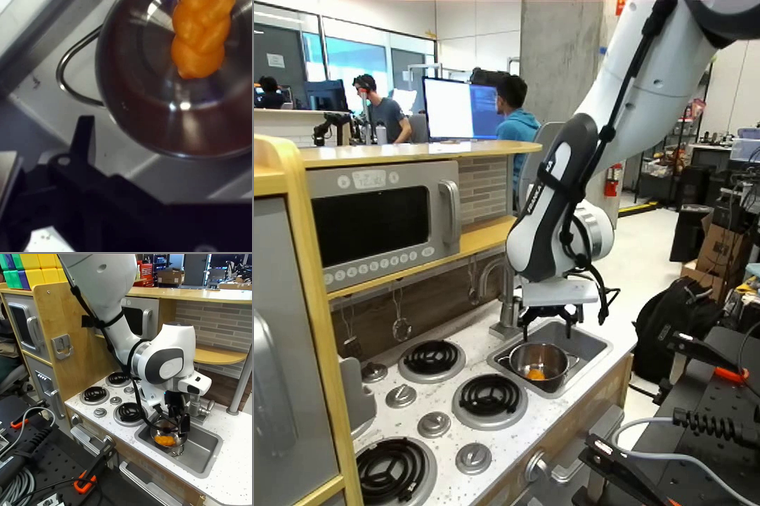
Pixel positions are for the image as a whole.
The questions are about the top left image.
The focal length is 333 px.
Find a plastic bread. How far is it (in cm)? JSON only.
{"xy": [202, 22], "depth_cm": 18.2}
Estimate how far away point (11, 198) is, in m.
0.096
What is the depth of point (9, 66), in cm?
25.9
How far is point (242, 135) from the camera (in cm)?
20.2
